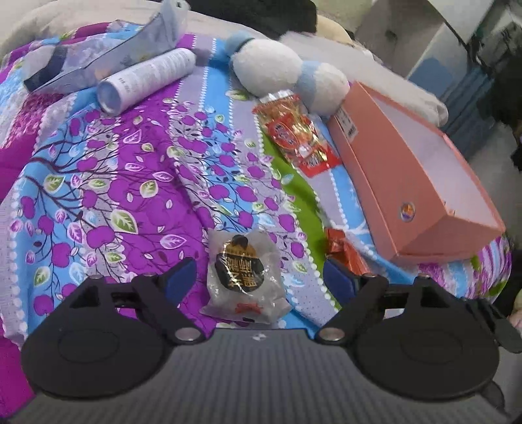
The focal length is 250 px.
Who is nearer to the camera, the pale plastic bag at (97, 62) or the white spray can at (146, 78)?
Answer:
It looks like the pale plastic bag is nearer.
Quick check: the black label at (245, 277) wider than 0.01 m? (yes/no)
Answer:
Yes.
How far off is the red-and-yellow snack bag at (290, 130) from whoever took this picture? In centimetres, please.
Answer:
It's about 36.6 cm away.
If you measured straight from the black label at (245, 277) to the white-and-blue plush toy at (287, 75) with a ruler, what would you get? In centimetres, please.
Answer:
It comes to 36.4 cm.
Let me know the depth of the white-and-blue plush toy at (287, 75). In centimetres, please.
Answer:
It's 39.5 cm away.
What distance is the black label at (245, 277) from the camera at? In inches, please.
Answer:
Approximately 7.1 in.
